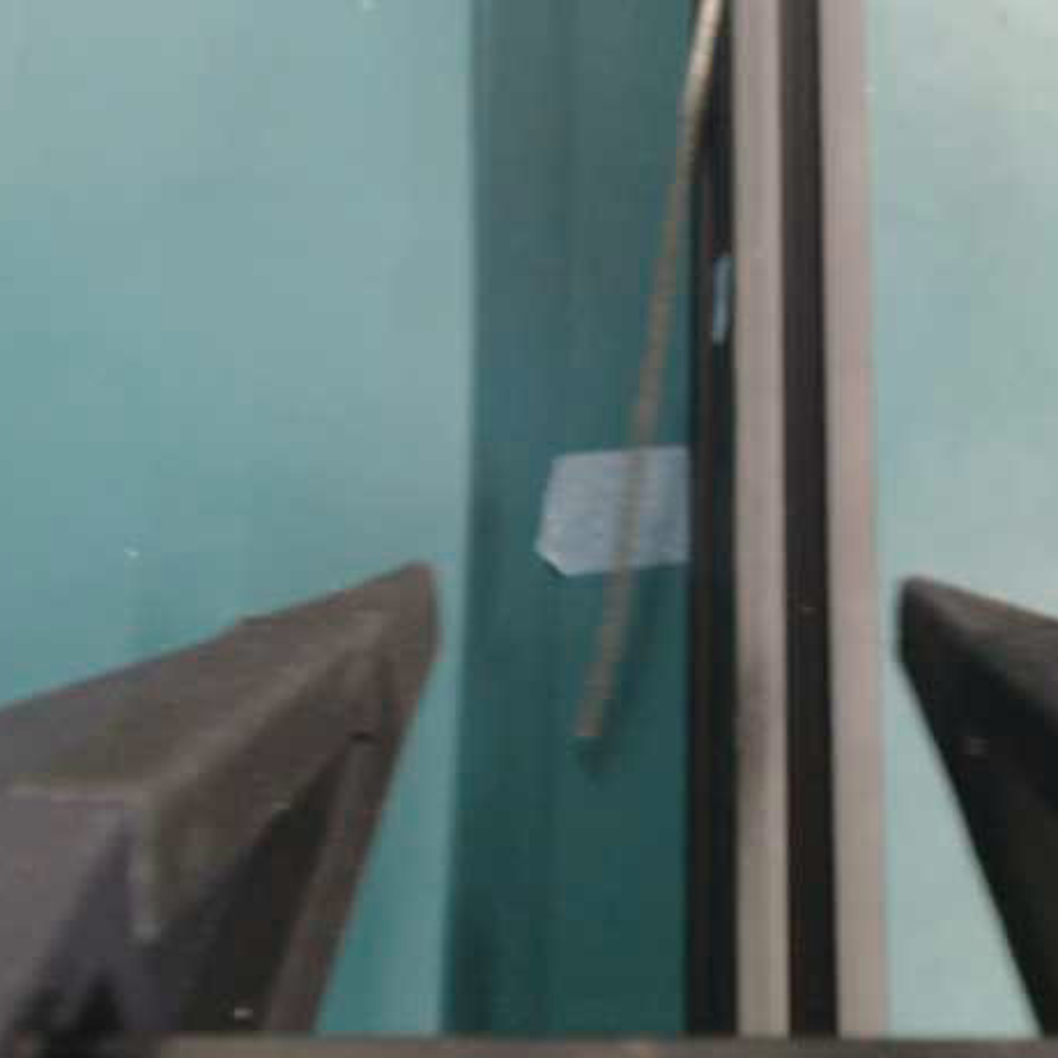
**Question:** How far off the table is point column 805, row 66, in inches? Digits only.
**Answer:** 1.3

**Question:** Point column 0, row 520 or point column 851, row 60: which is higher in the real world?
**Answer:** point column 851, row 60

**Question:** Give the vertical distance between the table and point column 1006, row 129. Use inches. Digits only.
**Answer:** 0.0

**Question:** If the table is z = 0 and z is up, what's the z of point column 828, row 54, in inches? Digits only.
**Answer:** 1.4

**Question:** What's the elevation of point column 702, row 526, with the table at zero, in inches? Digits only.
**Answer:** 0.8

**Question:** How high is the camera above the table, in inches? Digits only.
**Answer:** 7.8

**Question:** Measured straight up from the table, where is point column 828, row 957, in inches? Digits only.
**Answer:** 1.4

